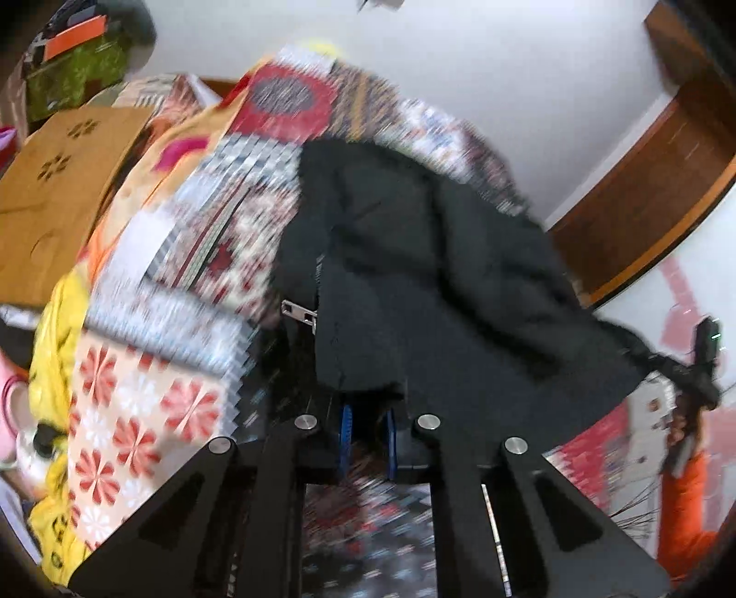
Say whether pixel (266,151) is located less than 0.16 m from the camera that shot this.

nope

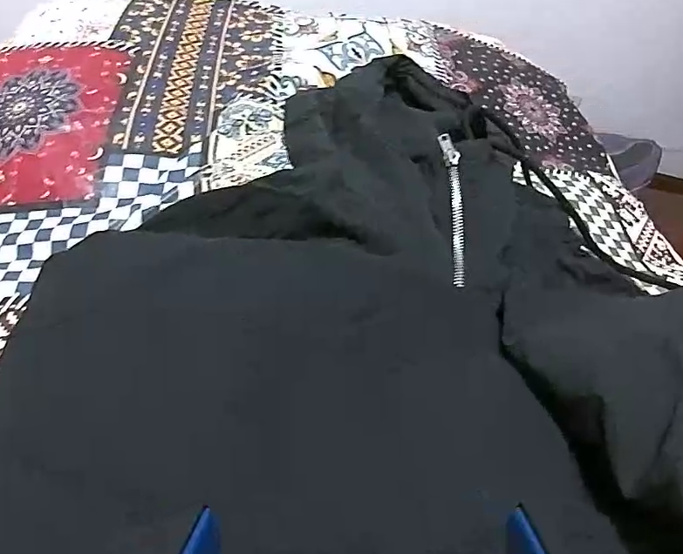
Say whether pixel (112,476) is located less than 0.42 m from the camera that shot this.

yep

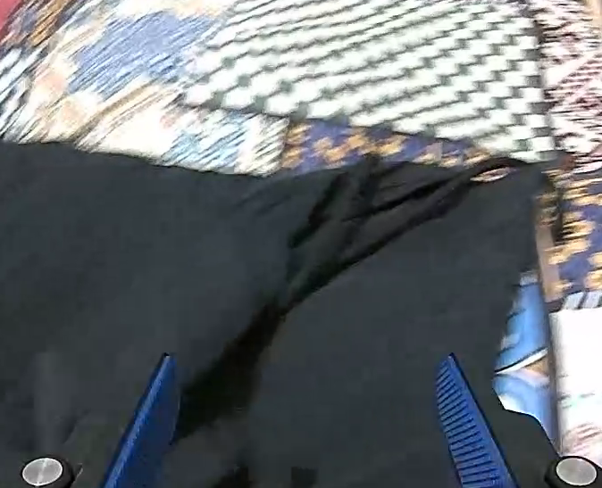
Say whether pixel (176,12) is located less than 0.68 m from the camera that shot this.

yep

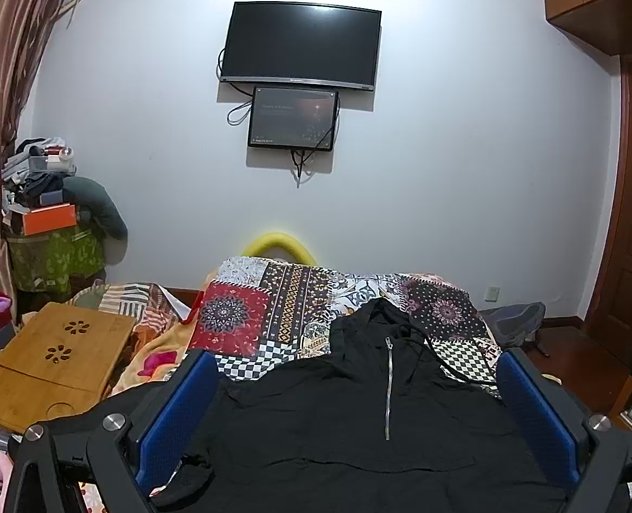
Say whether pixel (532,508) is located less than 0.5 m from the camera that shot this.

yep

